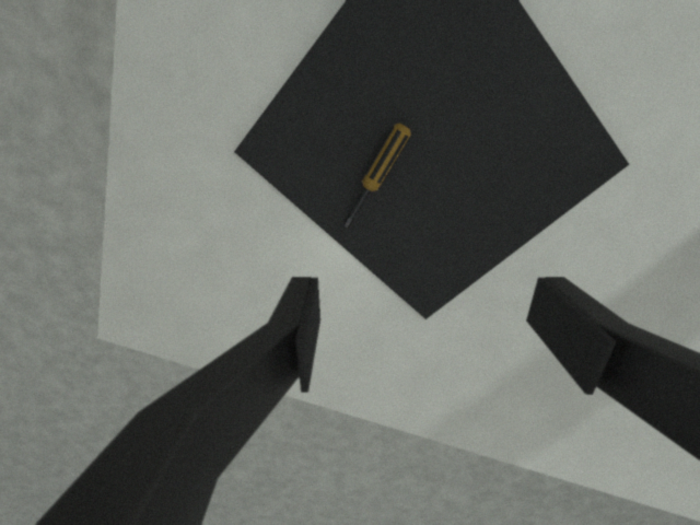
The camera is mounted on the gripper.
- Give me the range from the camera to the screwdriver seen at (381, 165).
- 27.4 centimeters.
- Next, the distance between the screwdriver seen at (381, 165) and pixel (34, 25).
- 129.0 centimeters.
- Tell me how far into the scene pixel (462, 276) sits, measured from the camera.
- 33.7 centimeters.
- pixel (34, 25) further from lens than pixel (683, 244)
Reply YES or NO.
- YES.
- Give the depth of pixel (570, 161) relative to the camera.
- 28.4 centimeters.
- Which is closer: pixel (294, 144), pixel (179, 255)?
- Pixel (294, 144).
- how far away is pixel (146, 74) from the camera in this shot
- 26.7 centimeters.
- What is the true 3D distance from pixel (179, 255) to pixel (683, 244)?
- 51.3 centimeters.
